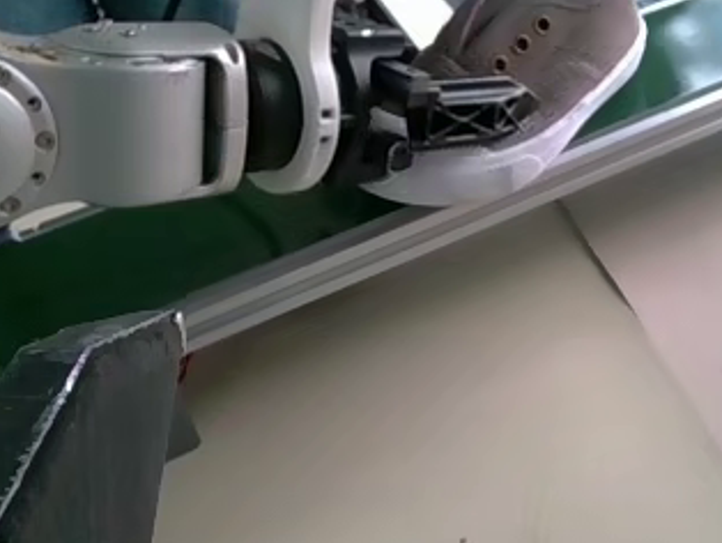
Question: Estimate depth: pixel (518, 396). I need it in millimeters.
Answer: 371 mm

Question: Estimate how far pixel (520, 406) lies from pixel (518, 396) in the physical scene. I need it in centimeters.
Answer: 0.5 cm

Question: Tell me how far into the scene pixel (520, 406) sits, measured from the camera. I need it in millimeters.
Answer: 368 mm

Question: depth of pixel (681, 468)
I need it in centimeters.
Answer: 33.3 cm

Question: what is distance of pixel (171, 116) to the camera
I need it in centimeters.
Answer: 27.2 cm

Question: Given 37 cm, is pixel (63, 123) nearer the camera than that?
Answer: Yes

